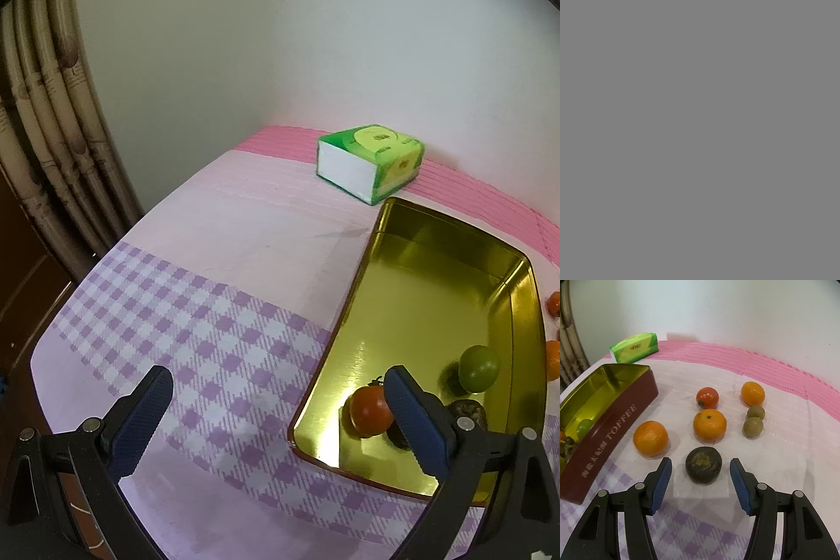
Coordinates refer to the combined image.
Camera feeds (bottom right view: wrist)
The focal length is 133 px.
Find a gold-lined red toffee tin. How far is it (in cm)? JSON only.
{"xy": [613, 435], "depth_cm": 14.3}
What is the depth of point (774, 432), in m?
0.159
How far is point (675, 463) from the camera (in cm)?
14.0
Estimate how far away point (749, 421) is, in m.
0.147
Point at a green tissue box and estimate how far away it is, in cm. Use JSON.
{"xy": [634, 347], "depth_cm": 27.7}
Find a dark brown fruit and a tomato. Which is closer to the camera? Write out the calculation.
Dark brown fruit: pixel (704, 473), depth ~ 11.3 cm
Tomato: pixel (707, 397), depth ~ 16.9 cm
Compare the depths: 11.3 < 16.9
Closer: dark brown fruit
